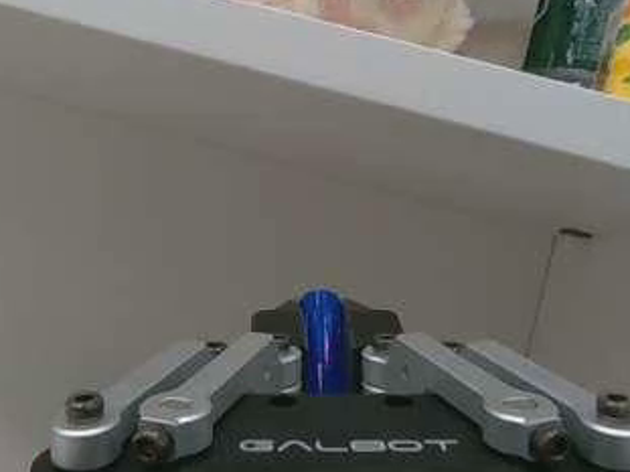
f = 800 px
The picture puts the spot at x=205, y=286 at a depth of forty-four centimetres.
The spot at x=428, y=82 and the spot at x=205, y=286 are twenty-seven centimetres apart.
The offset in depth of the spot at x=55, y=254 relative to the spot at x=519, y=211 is seven centimetres.
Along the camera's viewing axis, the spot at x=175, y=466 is thirteen centimetres out.
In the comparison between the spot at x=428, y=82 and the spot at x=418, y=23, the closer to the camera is the spot at x=428, y=82.
